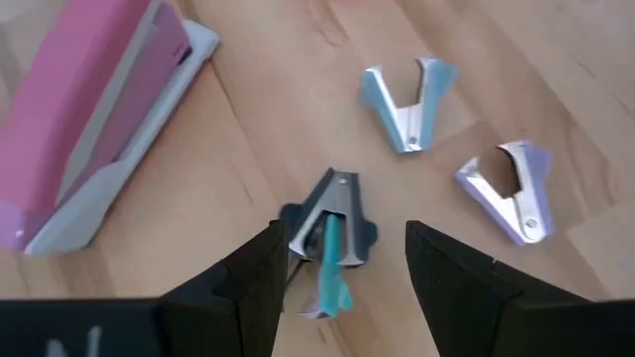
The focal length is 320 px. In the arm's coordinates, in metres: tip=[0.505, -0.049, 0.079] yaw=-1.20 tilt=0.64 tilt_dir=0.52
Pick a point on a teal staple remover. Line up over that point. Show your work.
Teal staple remover: pixel (409, 120)
Spot straight below the gripper: (353, 249)
Error right in the image ≈ 0.034 m
Error up in the image ≈ 0.074 m
Image right, in the arm's axes = (cos(yaw), sin(yaw)) = (cos(-1.20), sin(-1.20)) = (0.362, -0.932)
Image up, in the arm's axes = (-sin(yaw), cos(yaw)) = (0.932, 0.362)
Move = error right × image right + error up × image up = 0.034 × (0.362, -0.932) + 0.074 × (0.932, 0.362) = (0.081, -0.005) m
Goal = tip + move = (0.505, -0.049) + (0.081, -0.005) = (0.586, -0.054) m
Length of the move = √(0.081² + (-0.005)²) = 0.081 m
Already lined up (within 0.02 m)? 0.081 ≥ 0.02, so no
